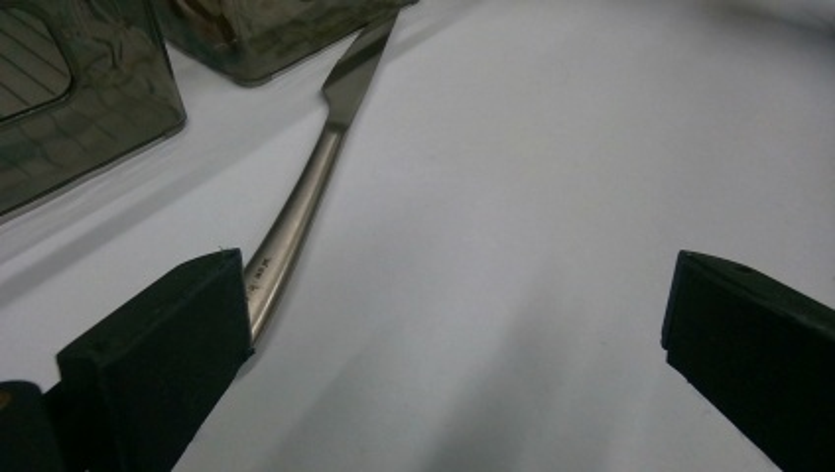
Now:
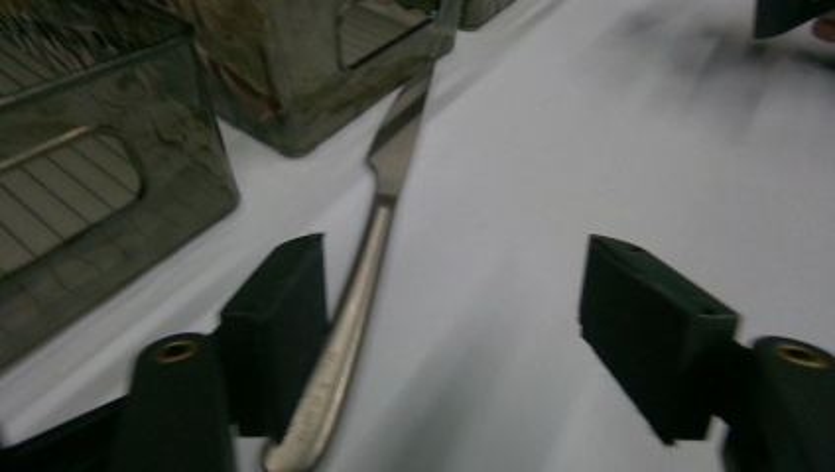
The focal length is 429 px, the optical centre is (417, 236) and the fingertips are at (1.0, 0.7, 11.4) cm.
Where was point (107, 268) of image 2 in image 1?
[36, 173]
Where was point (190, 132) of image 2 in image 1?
[129, 40]
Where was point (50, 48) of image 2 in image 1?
out of view
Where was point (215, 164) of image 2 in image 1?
[160, 81]
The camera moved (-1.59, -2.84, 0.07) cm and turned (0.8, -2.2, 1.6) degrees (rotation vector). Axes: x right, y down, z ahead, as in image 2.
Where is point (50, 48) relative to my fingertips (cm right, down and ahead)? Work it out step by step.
Match in image 1: out of view, so can't triangulate
Estimated depth ≈ 21.6 cm
Right of the camera ≈ -18.7 cm
Down from the camera ≈ -9.6 cm
From the fingertips = (right, down, depth) − fingertips = (-18.7, -9.6, 21.6) − (1.0, 0.7, 11.4) = (-19.7, -10.3, 10.2) cm
Between the fingers? no
